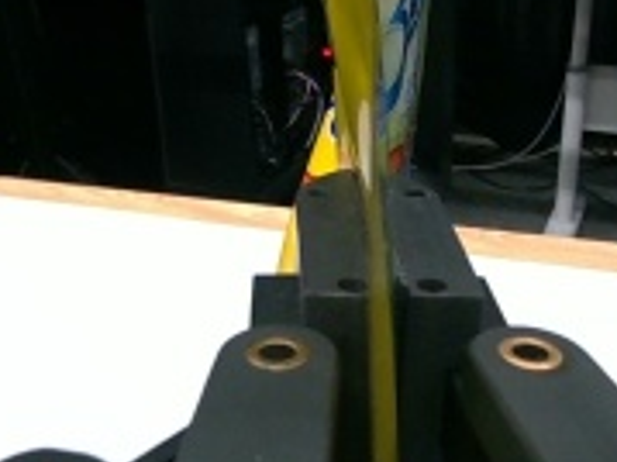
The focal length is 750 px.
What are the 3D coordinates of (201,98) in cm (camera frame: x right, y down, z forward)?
(-23.2, -28.9, 161.3)

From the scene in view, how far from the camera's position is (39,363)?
1.320ft

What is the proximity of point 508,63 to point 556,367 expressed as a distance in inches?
77.96

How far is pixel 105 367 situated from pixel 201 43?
1264 millimetres

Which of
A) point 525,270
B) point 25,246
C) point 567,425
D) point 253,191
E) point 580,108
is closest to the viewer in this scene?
point 567,425

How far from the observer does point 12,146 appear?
1.50m

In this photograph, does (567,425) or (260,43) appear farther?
(260,43)

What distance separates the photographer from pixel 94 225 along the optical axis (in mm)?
536

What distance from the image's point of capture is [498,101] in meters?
1.99

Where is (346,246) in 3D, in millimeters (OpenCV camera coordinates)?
(4, 2, 90)

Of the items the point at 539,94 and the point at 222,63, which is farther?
the point at 539,94

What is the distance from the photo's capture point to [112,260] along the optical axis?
1.615 ft

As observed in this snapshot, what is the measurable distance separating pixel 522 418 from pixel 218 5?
5.226ft

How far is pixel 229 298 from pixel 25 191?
261mm

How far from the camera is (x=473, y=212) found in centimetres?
188.8

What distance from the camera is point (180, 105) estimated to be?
1576 mm

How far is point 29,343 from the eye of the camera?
41.9 centimetres

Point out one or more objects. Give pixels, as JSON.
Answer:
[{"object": "thin yellow pouch", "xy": [367, 53]}]
